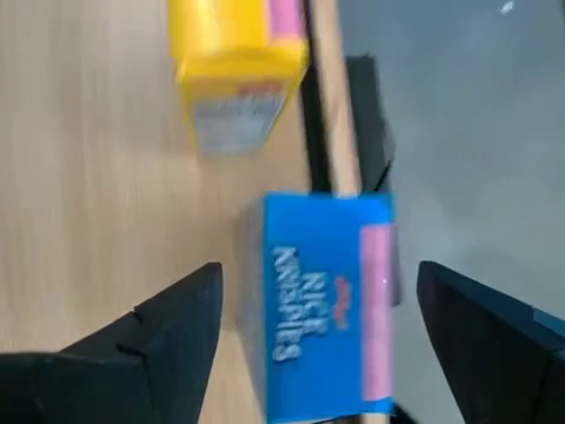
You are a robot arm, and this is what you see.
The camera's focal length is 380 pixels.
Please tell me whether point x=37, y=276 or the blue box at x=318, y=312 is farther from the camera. point x=37, y=276
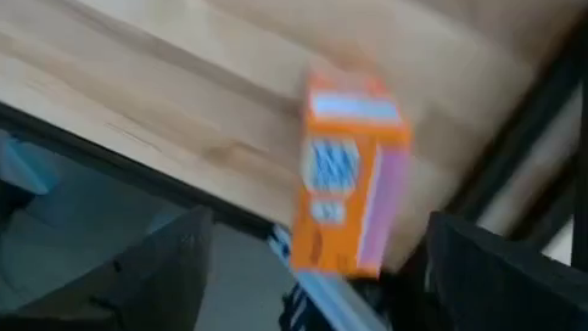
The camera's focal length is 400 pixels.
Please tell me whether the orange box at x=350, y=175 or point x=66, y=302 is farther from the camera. orange box at x=350, y=175
